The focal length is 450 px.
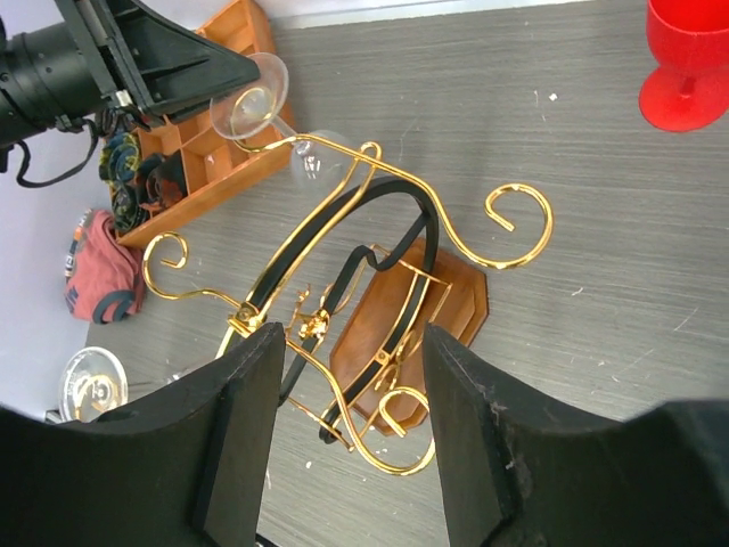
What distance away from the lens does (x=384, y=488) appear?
517mm

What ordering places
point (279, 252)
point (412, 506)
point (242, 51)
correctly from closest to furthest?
point (279, 252), point (412, 506), point (242, 51)

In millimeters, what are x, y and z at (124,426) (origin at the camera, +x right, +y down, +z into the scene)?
(-33, 21, 62)

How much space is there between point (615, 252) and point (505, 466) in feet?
1.43

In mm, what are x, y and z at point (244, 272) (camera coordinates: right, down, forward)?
(-165, -8, 649)

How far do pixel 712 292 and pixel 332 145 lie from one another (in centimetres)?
36.3

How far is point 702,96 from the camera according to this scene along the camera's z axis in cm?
41.2

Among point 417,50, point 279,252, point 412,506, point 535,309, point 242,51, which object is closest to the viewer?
point 279,252

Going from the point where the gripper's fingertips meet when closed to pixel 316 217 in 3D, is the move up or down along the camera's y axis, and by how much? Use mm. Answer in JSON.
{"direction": "up", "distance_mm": 56}

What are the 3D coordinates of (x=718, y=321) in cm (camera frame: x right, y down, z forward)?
(31.8, 3.8, 39.1)

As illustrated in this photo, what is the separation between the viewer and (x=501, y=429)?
0.223 ft

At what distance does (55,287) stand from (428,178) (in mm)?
705

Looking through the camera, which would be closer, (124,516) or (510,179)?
(124,516)

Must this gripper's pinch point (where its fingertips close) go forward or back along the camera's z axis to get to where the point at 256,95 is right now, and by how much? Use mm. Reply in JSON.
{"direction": "forward", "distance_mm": 173}

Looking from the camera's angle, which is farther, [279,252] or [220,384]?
[279,252]

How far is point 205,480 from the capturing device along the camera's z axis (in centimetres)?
7.4

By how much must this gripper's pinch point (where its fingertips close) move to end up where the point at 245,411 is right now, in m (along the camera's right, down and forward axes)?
(-0.023, 0.012, -0.050)

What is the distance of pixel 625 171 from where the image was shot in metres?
0.44

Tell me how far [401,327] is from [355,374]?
0.09 m

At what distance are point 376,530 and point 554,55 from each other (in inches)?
22.40

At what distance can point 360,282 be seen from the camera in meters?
0.56

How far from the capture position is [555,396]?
44.5 cm

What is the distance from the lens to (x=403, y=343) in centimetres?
50.5

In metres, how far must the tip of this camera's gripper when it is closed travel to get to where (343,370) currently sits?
0.40

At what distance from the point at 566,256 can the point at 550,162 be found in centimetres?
10.3

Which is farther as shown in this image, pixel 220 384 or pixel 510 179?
pixel 510 179

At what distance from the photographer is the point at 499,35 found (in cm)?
51.2
